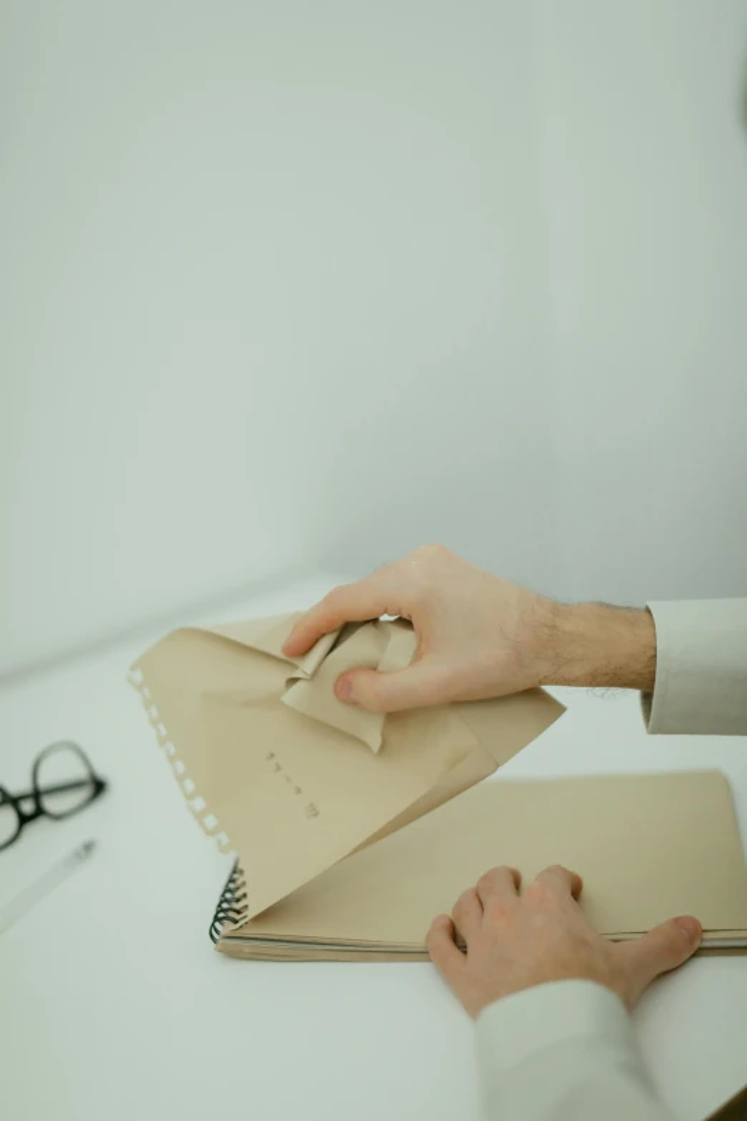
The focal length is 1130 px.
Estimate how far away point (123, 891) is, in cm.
77.0
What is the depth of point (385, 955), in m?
0.70
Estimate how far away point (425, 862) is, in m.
0.76
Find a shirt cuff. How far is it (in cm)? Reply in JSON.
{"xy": [548, 1021], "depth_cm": 62.0}
